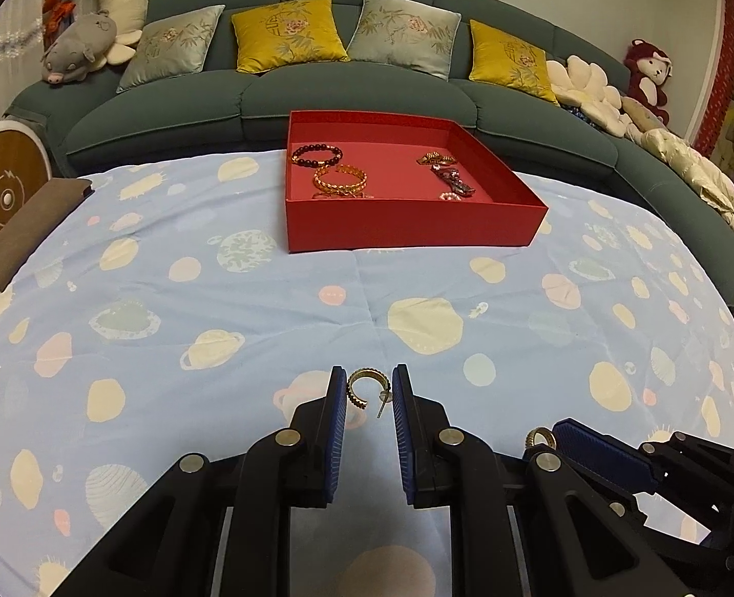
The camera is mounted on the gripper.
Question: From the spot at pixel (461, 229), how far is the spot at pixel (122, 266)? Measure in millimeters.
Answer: roughly 305 mm

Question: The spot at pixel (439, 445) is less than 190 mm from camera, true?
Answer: yep

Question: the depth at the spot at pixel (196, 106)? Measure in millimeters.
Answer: It's 690 mm away.

